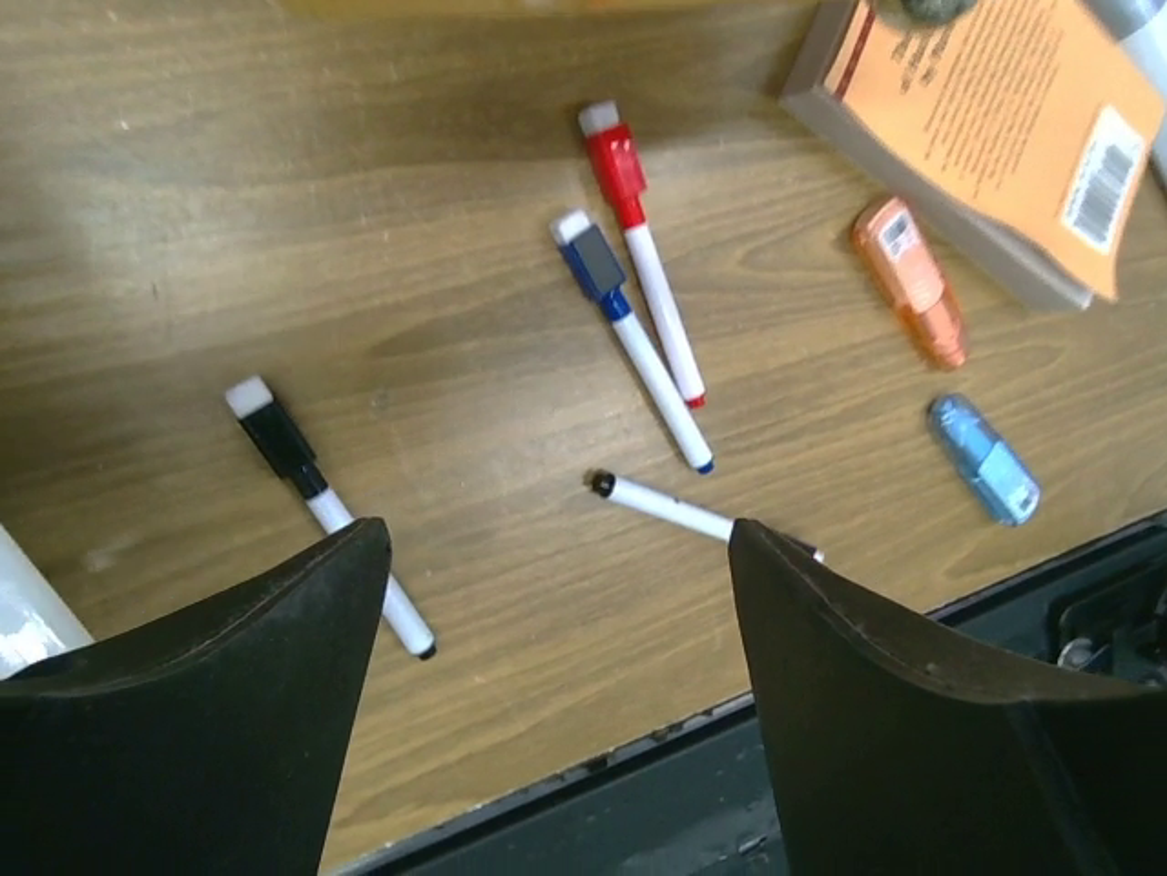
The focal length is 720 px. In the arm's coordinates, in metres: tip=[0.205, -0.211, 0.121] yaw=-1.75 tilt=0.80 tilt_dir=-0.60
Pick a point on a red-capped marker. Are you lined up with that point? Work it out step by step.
Red-capped marker: pixel (609, 137)
Going straight down, the gripper lands at: (448, 454)
Gap right in the picture ≈ 0.054 m
Gap up in the picture ≈ 0.105 m
Picture right, in the arm's axes = (cos(yaw), sin(yaw)) = (cos(-1.75), sin(-1.75)) = (-0.178, -0.984)
Picture up, in the arm's axes = (-sin(yaw), cos(yaw)) = (0.984, -0.178)
Move = gap right × picture right + gap up × picture up = 0.054 × (-0.178, -0.984) + 0.105 × (0.984, -0.178) = (0.094, -0.072) m
Goal = tip + move = (0.205, -0.211) + (0.094, -0.072) = (0.299, -0.283) m
Distance to move = √(0.094² + (-0.072)²) = 0.118 m
Lined up (within 0.02 m)? 0.118 ≥ 0.02, so no
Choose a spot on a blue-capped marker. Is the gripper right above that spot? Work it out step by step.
Blue-capped marker: pixel (589, 256)
Going straight down, the gripper lands at: (448, 454)
Gap right in the picture ≈ 0.048 m
Gap up in the picture ≈ 0.067 m
Picture right, in the arm's axes = (cos(yaw), sin(yaw)) = (cos(-1.75), sin(-1.75)) = (-0.178, -0.984)
Picture up, in the arm's axes = (-sin(yaw), cos(yaw)) = (0.984, -0.178)
Move = gap right × picture right + gap up × picture up = 0.048 × (-0.178, -0.984) + 0.067 × (0.984, -0.178) = (0.057, -0.059) m
Goal = tip + move = (0.205, -0.211) + (0.057, -0.059) = (0.262, -0.270) m
Distance to move = √(0.057² + (-0.059)²) = 0.082 m
Lined up (within 0.02 m)? 0.082 ≥ 0.02, so no
